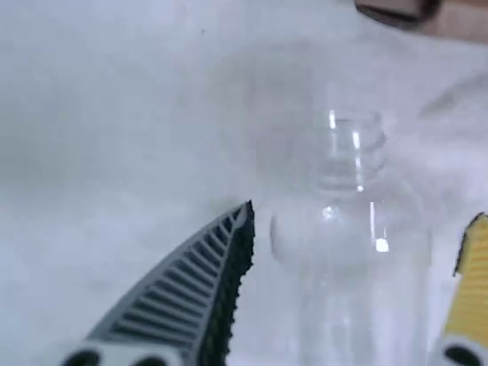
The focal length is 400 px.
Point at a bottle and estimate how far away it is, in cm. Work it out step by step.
Position in the image: (350, 237)
Opposite edges: (270, 237), (429, 237)
Apparent size = 429 - 270 = 159 px
Real size ≈ 5.3 cm
Depth = focal length * real size / apparent size = 400 * 5.3 / 159 = 13.3 cm
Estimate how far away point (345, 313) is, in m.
0.145
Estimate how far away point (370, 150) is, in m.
0.123
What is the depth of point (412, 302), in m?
0.144
